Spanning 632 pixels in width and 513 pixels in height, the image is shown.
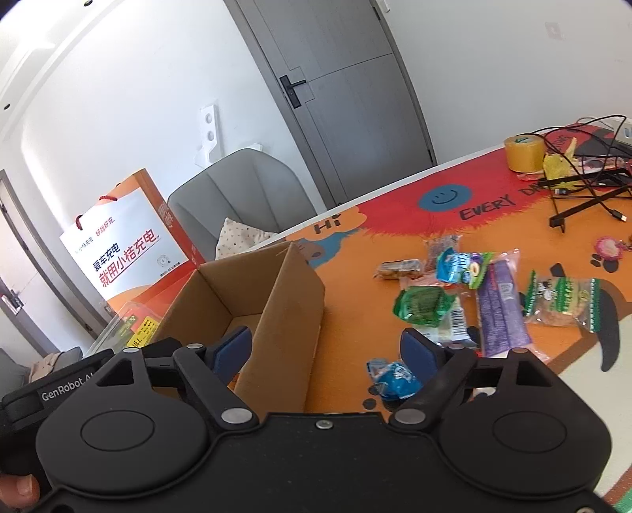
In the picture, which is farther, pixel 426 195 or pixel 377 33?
pixel 377 33

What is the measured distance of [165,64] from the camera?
1.411 meters

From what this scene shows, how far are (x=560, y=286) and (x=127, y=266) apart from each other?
0.624m

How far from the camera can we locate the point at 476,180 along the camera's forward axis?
1.515 ft

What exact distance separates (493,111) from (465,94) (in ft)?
0.707

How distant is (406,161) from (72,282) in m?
3.090

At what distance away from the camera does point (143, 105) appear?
5.016 feet

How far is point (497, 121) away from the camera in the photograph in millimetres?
981

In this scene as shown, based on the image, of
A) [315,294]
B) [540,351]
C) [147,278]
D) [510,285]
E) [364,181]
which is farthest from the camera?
[364,181]

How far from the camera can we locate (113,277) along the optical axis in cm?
44.2

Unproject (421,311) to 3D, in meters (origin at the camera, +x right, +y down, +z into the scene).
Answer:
(0.079, 0.042, 0.229)

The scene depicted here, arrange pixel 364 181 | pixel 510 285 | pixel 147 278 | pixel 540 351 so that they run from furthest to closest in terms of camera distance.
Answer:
pixel 364 181
pixel 147 278
pixel 510 285
pixel 540 351

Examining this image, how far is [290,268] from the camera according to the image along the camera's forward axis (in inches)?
11.70

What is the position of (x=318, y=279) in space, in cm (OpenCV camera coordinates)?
(-0.7, 2.3, 34.4)

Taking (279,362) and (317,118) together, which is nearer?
(279,362)

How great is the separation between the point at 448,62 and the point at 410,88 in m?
0.608

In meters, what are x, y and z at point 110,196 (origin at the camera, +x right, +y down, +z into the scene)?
(-0.362, -0.108, 0.396)

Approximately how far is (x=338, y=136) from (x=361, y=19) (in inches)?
33.49

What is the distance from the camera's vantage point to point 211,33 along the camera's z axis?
4.461 feet

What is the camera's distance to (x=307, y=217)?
40.32 inches

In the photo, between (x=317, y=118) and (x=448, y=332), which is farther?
(x=317, y=118)

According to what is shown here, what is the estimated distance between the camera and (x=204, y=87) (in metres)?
1.550

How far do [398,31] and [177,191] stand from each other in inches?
61.50
